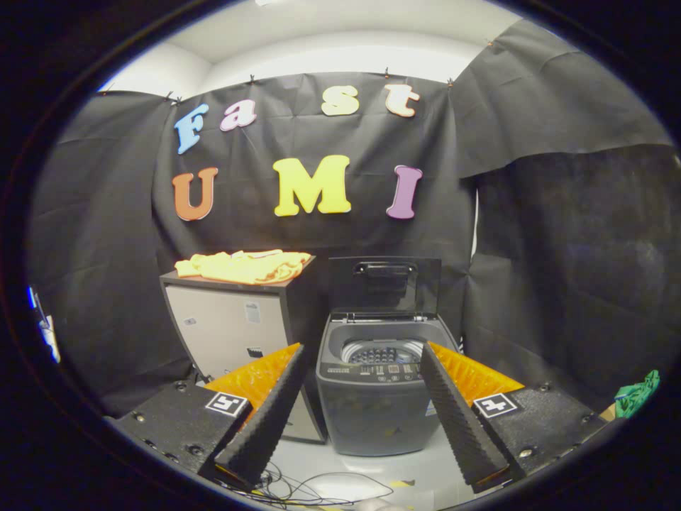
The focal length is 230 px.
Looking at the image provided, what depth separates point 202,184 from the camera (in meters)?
1.017

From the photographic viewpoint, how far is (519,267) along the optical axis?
69.2cm

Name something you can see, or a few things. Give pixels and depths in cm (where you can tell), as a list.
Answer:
- crumpled green cloth (637, 394)
- square cabinet (231, 326): 51.2 cm
- pale floor (397, 464)
- clothes (242, 265): 55.1 cm
- dark grey top-loading washing machine (374, 397): 40.1 cm

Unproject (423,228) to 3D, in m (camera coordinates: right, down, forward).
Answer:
(0.412, -0.158, 1.081)

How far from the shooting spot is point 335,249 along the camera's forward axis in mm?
1117

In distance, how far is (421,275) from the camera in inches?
29.12

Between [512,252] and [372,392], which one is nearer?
[372,392]

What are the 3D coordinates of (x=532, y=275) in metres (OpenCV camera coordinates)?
(0.703, 0.086, 0.620)

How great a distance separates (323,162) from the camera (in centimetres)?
100.7

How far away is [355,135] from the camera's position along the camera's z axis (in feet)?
3.179

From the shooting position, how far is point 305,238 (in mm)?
1106

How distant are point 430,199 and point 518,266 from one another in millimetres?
569

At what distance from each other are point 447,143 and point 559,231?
778 millimetres

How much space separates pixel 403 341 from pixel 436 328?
0.406 feet

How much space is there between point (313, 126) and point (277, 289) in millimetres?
945

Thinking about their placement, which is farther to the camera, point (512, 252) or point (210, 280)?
point (512, 252)

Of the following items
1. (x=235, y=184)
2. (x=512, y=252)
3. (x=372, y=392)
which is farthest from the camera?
(x=235, y=184)

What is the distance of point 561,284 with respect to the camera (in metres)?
0.476
